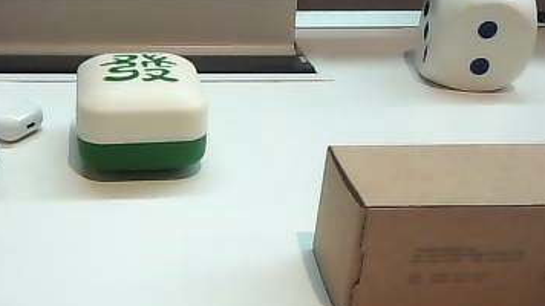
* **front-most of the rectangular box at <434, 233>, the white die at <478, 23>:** rectangular box
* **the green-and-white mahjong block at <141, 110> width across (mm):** 82
